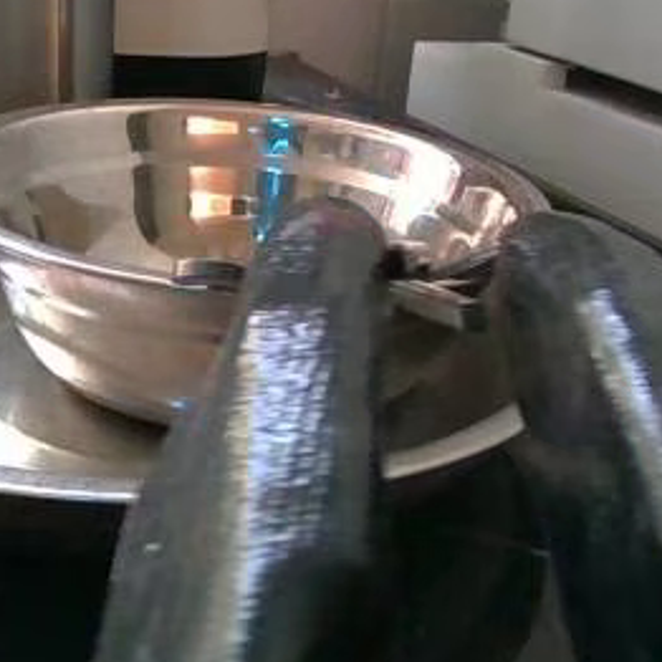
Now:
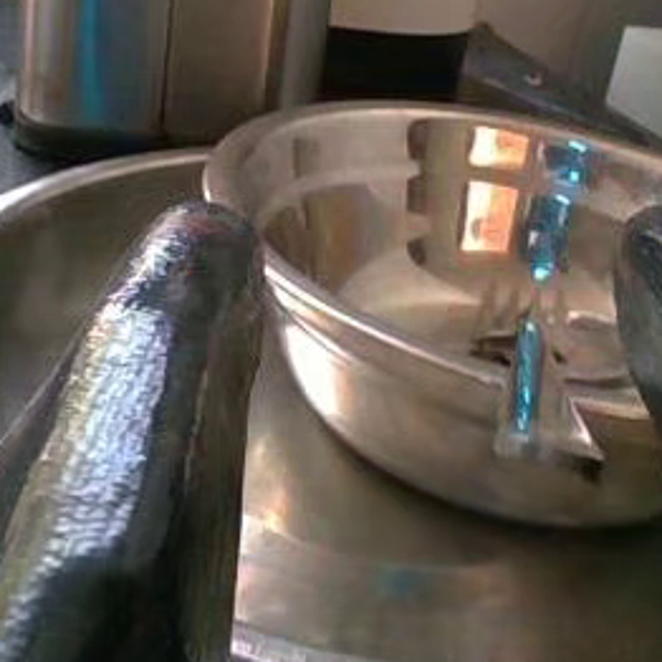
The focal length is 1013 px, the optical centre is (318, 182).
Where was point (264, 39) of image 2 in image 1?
[50, 60]
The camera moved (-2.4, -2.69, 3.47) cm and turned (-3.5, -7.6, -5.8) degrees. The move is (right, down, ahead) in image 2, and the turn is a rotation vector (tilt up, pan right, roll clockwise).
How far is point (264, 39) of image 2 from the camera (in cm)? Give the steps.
In image 1: (50, 60)
Lens distortion: small
Corrected for the turn = (50, 60) rotated by (3.5, 7.6, 5.8) degrees = (204, -19)
Shift in x = 204 - 264 = -60 px
Pixels from centre = 204 - 318 = -114 px
Depth = (focal length × move right - pixels from centre × move ahead) / shift = (1013 × (-2.4) - (-114) × 3.47) / (-60) = (-2431.2 - (-395.58)) / (-60) = -2035.62 / (-60) = 33.9 cm
